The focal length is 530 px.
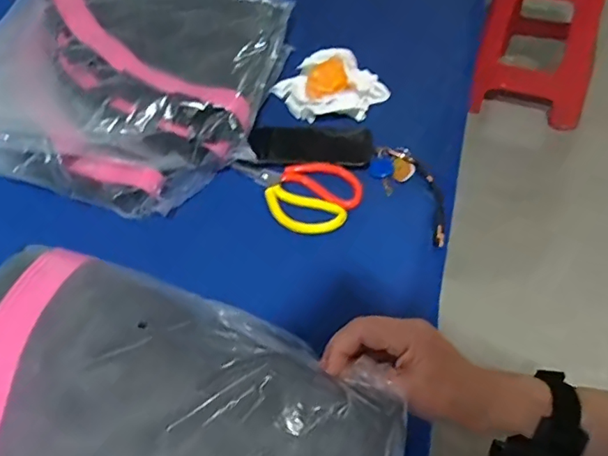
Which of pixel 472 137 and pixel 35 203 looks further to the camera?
pixel 472 137

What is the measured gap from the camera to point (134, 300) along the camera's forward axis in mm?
445

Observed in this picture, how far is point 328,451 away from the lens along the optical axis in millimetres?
369

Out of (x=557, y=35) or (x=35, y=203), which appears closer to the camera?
(x=35, y=203)

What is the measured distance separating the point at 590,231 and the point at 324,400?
41.31 inches

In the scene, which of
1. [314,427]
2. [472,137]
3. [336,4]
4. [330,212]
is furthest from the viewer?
[472,137]

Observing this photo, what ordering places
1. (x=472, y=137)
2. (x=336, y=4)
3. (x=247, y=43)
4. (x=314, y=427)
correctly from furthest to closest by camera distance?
(x=472, y=137) → (x=336, y=4) → (x=247, y=43) → (x=314, y=427)

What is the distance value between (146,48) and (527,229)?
3.107 ft

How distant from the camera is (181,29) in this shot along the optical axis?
70.7 centimetres

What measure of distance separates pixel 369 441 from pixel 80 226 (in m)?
0.459

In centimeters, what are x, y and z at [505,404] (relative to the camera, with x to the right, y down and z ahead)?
(16.3, 14.3, 43.2)

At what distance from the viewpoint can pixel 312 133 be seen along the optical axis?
2.428 ft

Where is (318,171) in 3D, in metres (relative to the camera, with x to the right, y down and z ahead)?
(0.019, -0.071, 0.665)

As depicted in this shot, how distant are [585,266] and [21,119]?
121.2 cm

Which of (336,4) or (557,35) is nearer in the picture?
(336,4)

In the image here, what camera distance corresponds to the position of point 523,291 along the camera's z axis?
1328 mm

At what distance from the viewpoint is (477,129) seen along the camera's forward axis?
194.9 centimetres

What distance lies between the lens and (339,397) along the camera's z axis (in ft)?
1.340

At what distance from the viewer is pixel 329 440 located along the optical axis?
375 mm

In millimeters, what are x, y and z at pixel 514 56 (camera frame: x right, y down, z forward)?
(889, -727, 2265)

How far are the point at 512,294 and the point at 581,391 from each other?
0.951 m

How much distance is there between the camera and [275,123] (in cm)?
76.9

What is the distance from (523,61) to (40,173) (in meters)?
2.162
